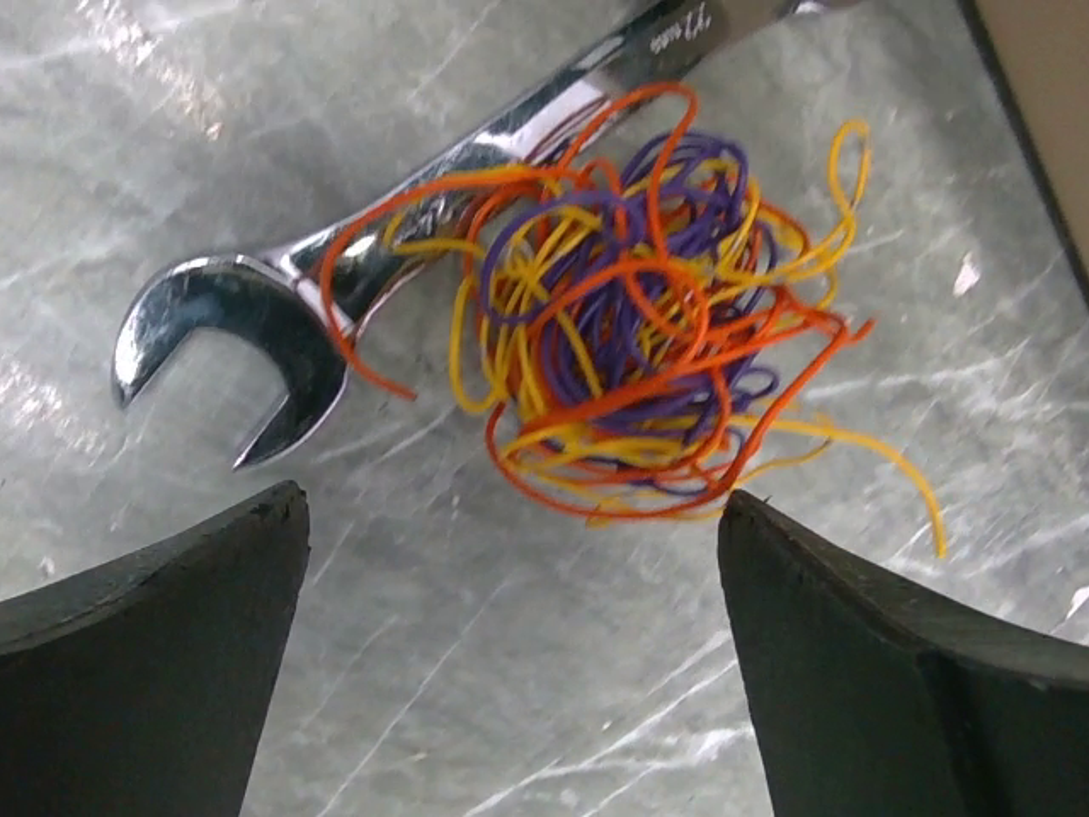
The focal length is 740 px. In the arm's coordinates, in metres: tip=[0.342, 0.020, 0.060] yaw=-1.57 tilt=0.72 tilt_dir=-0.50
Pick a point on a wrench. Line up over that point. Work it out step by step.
Wrench: at (235, 293)
Going straight down, the gripper lands at: (447, 433)
Offset right in the image ≈ -0.048 m
Offset up in the image ≈ 0.039 m
Image right, in the arm's axes = (cos(yaw), sin(yaw)) = (cos(-1.57), sin(-1.57)) = (0.001, -1.000)
Image up, in the arm's axes = (-sin(yaw), cos(yaw)) = (1.000, 0.001)
Move = offset right × image right + offset up × image up = -0.048 × (0.001, -1.000) + 0.039 × (1.000, 0.001) = (0.039, 0.048) m
Goal = tip + move = (0.342, 0.020) + (0.039, 0.048) = (0.381, 0.068) m
Distance to move = √(0.039² + 0.048²) = 0.062 m
Already lined up (within 0.02 m)? 0.062 ≥ 0.02, so no
